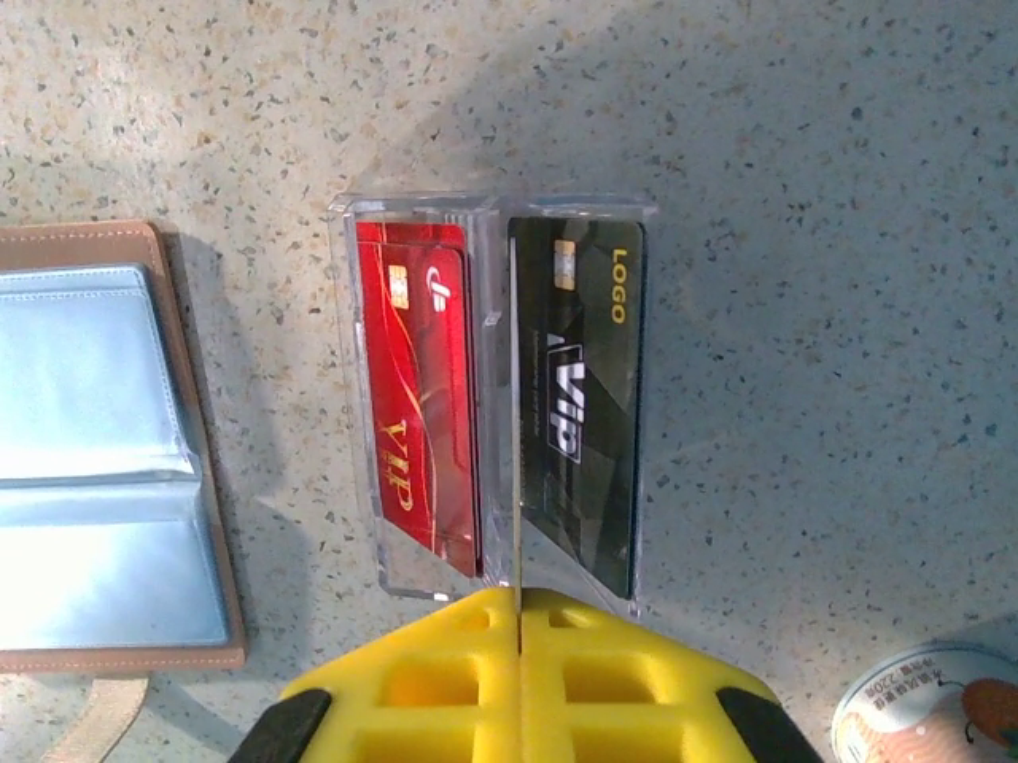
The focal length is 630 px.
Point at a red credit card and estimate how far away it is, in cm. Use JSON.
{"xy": [411, 282], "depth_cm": 15.5}
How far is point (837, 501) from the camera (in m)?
0.207
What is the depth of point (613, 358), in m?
0.134
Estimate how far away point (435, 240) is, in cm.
14.5
